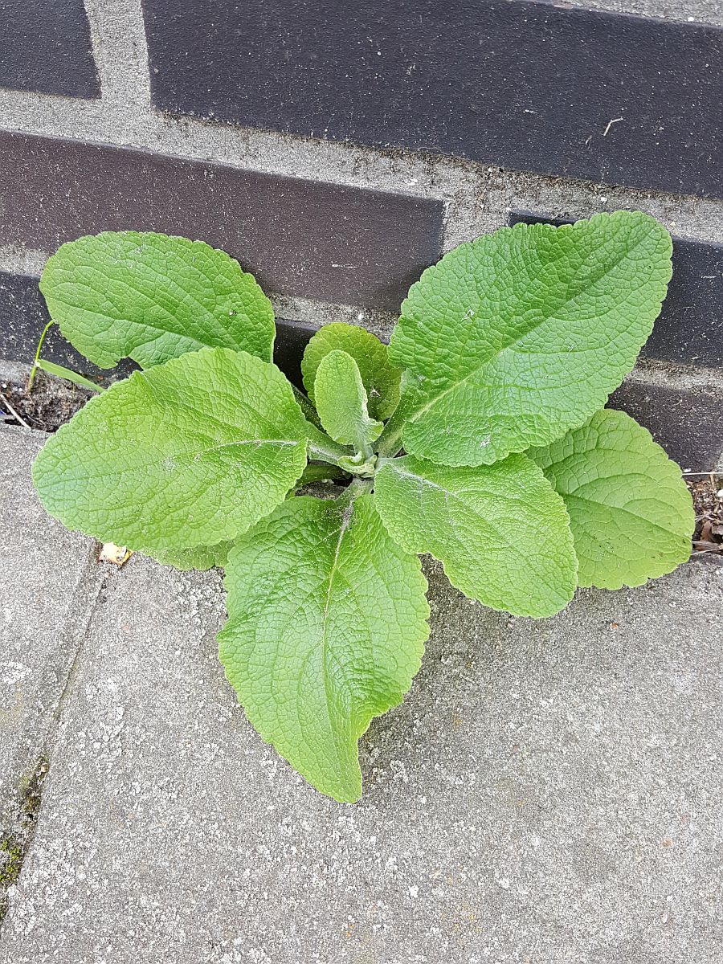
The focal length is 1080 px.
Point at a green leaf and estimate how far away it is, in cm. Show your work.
Pixel: (323, 631)
Edges: (320, 787), (323, 501)
Size in the image = sqrt((323 - 320)**2 + (787 - 501)**2) = 286 px
True size ~ 11.0 cm
Depth = focal length * true size / size in the image = 1080 * 11.0 / 286 = 41.5 cm
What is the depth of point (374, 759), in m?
0.430
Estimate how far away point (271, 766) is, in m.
0.430
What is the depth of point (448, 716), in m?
0.438
